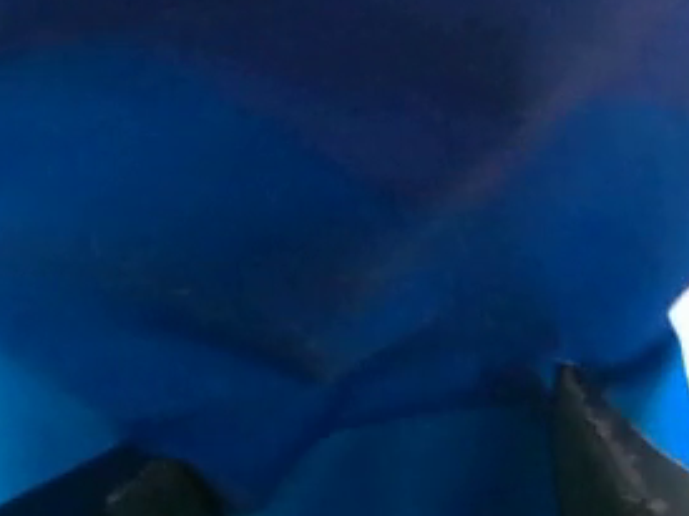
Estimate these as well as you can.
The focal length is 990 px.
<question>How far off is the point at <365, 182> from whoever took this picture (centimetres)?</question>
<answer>14</answer>
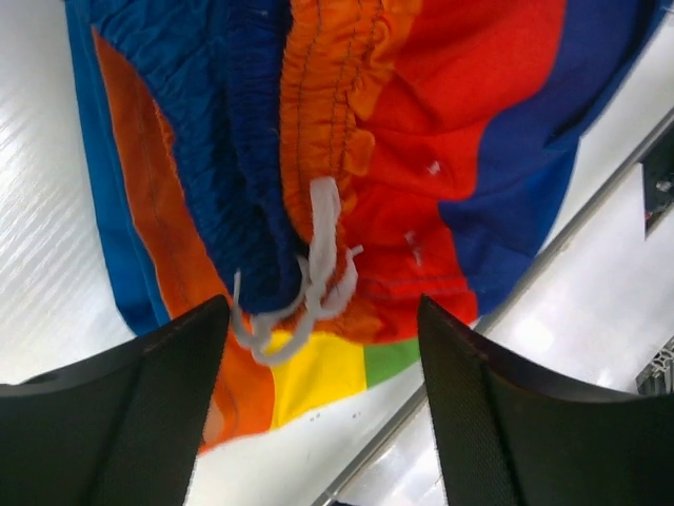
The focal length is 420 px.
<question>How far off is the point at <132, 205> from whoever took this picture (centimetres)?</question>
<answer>17</answer>
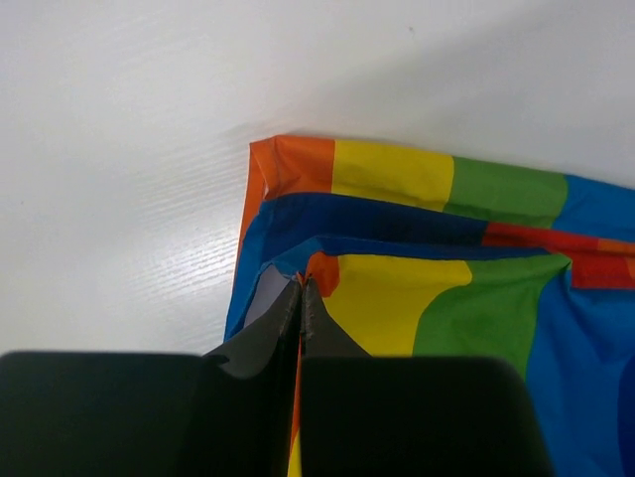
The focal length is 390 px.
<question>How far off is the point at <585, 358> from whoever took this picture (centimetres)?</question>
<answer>25</answer>
